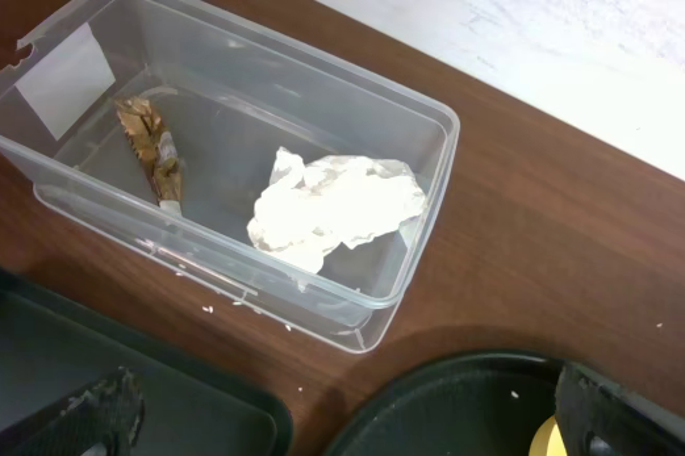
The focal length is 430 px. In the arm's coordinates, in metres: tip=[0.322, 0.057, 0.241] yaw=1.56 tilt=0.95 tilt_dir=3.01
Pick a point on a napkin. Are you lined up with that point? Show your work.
Napkin: at (330, 204)
Where the gripper would land if it went straight down: (293, 437)
Error right in the picture ~ 0.017 m
Error up in the picture ~ 0.174 m
Picture right, in the arm's axes = (cos(yaw), sin(yaw)) = (cos(1.56), sin(1.56)) = (0.011, 1.000)
Picture up, in the arm's axes = (-sin(yaw), cos(yaw)) = (-1.000, 0.011)
Move = error right * picture right + error up * picture up = 0.017 * (0.011, 1.000) + 0.174 * (-1.000, 0.011) = (-0.174, 0.019) m
Target = tip + move = (0.322, 0.057) + (-0.174, 0.019) = (0.148, 0.076) m
Length of the move = sqrt((-0.174)**2 + 0.019**2) = 0.175 m
Lined up (within 0.02 m)? 0.175 >= 0.02, so no
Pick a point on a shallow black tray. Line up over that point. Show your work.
Shallow black tray: at (21, 348)
Where the gripper would land if it went straight down: (293, 437)
Error right in the picture ~ -0.200 m
Error up in the picture ~ 0.056 m
Picture right, in the arm's axes = (cos(yaw), sin(yaw)) = (cos(1.56), sin(1.56)) = (0.011, 1.000)
Picture up, in the arm's axes = (-sin(yaw), cos(yaw)) = (-1.000, 0.011)
Move = error right * picture right + error up * picture up = -0.200 * (0.011, 1.000) + 0.056 * (-1.000, 0.011) = (-0.058, -0.199) m
Target = tip + move = (0.322, 0.057) + (-0.058, -0.199) = (0.264, -0.142) m
Length of the move = sqrt((-0.058)**2 + (-0.199)**2) = 0.207 m
Lined up already (within 0.02 m)? 0.207 >= 0.02, so no
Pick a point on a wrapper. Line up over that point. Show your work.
Wrapper: at (151, 150)
Where the gripper would land if it went straight down: (293, 437)
Error right in the picture ~ -0.142 m
Error up in the picture ~ 0.230 m
Picture right, in the arm's axes = (cos(yaw), sin(yaw)) = (cos(1.56), sin(1.56)) = (0.011, 1.000)
Picture up, in the arm's axes = (-sin(yaw), cos(yaw)) = (-1.000, 0.011)
Move = error right * picture right + error up * picture up = -0.142 * (0.011, 1.000) + 0.230 * (-1.000, 0.011) = (-0.232, -0.139) m
Target = tip + move = (0.322, 0.057) + (-0.232, -0.139) = (0.090, -0.082) m
Length of the move = sqrt((-0.232)**2 + (-0.139)**2) = 0.270 m
Lined up already (within 0.02 m)? 0.270 >= 0.02, so no
